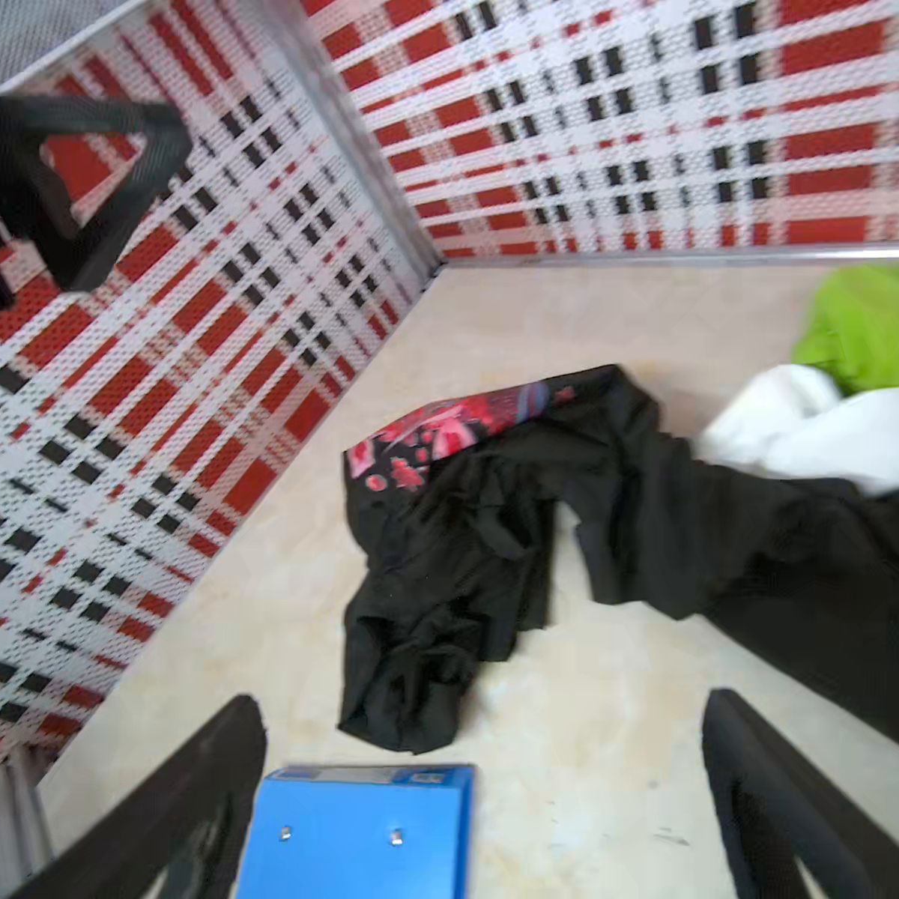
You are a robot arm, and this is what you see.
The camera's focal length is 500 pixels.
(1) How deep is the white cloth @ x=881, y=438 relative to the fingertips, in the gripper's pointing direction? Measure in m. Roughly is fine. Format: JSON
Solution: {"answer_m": 0.16}
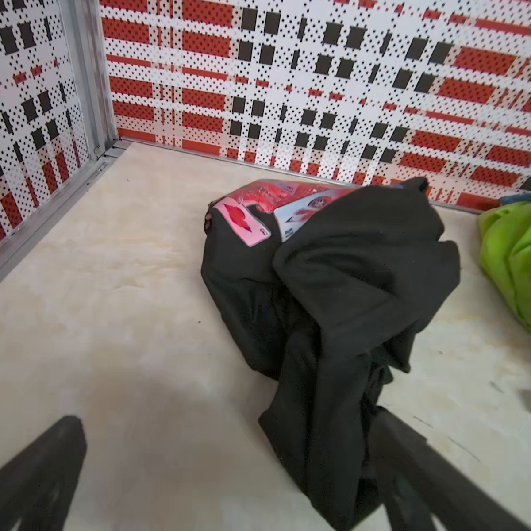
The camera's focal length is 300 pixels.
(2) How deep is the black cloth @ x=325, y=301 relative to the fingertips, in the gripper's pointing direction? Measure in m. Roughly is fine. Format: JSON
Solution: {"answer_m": 0.09}
